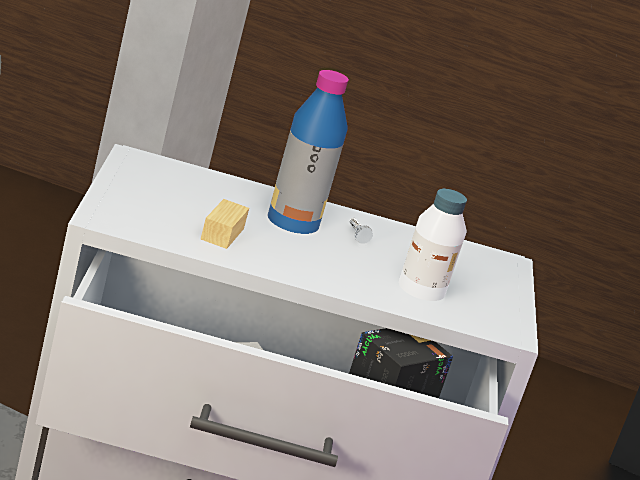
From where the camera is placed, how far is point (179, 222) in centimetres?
156.3

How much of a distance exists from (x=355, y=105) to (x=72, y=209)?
0.91 meters

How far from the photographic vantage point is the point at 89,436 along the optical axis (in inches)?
57.67

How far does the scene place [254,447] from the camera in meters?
1.45

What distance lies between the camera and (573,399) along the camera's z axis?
4372 millimetres

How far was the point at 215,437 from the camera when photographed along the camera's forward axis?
1.45m

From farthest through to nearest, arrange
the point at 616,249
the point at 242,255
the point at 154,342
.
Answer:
the point at 616,249 > the point at 242,255 > the point at 154,342

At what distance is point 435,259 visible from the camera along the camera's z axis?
60.25 inches

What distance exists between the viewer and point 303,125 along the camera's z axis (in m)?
1.56

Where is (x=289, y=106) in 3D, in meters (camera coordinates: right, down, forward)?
(-0.087, -0.380, 4.447)

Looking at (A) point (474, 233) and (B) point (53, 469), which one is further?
(A) point (474, 233)

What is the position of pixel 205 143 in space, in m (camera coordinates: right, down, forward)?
(-0.239, -0.202, 3.268)

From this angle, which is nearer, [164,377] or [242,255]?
[164,377]

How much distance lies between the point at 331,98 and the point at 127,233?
0.800 feet

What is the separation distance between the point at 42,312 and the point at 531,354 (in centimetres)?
271.0

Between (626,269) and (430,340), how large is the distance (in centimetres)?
294.3

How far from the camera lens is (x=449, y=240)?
1.52m
